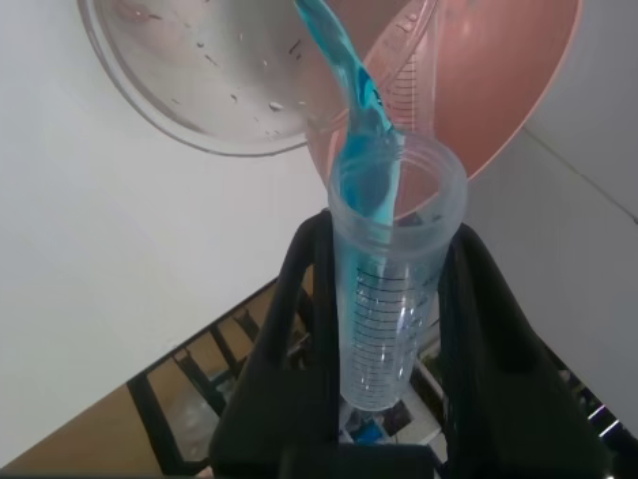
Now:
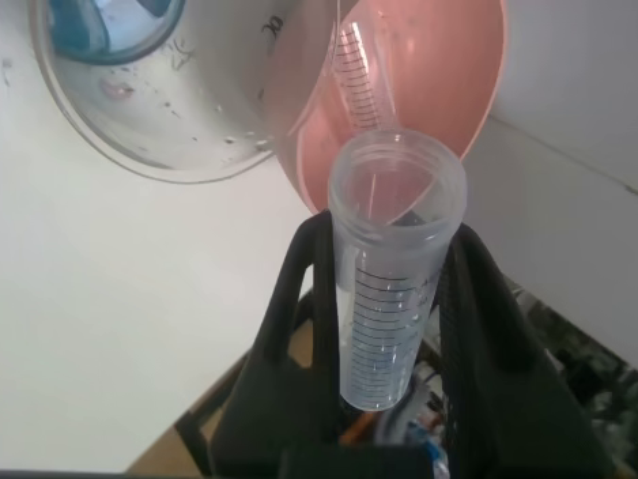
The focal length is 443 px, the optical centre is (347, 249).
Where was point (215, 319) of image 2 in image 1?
[197, 280]
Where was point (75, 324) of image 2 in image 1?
[47, 266]
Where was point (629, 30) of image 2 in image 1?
out of view
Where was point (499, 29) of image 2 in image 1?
[565, 35]
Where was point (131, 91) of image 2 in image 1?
[155, 18]
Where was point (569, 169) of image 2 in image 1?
[580, 189]
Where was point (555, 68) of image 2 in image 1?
[597, 86]
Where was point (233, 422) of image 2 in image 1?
on the gripper
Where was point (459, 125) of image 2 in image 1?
[494, 127]
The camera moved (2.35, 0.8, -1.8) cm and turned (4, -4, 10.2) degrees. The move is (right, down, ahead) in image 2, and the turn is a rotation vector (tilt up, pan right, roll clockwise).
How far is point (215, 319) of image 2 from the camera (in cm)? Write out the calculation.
In image 1: (197, 280)
Lens distortion: small
Without the rotation = (197, 280) rotated by (-4, 4, -10.2) degrees = (240, 333)
Parallax in x = 240 - 215 = 25 px
Pixels from centre = 240 - 347 = -107 px
Depth = (focal length * move right - pixels from centre * move ahead) / parallax = (443 * 2.35 - (-107) * (-1.8)) / 25 = (1041.05 - 192.6) / 25 = 848.45 / 25 = 33.9 cm
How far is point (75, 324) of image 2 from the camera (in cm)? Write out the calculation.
In image 1: (47, 266)
Lens distortion: small
Without the rotation = (47, 266) rotated by (-4, 4, -10.2) degrees = (98, 344)
Parallax in x = 98 - 75 = 23 px
Pixels from centre = 98 - 347 = -249 px
Depth = (focal length * move right - pixels from centre * move ahead) / parallax = (443 * 2.35 - (-249) * (-1.8)) / 23 = (1041.05 - 448.2) / 23 = 592.85 / 23 = 25.8 cm
